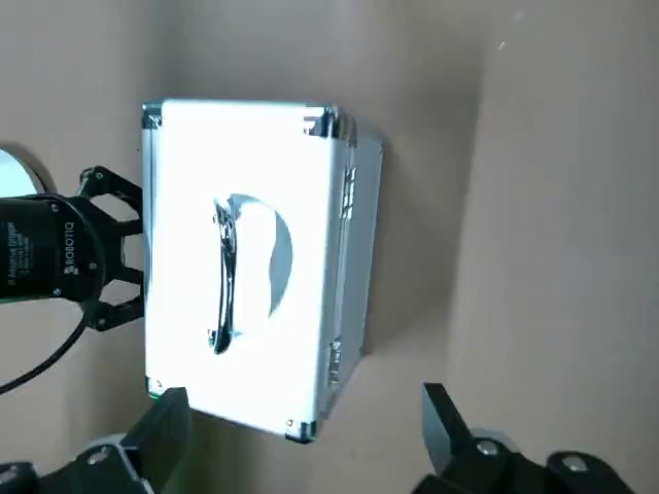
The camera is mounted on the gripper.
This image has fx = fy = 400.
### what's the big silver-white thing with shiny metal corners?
It's a hard carrying case with a handle.

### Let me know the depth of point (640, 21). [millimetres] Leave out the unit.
319

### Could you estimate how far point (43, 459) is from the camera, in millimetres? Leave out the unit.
655

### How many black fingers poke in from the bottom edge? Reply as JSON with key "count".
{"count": 2}

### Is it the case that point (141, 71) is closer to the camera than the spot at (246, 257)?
nope

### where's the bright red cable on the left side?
No red one, that cable is black.

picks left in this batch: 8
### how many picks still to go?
8 picks left

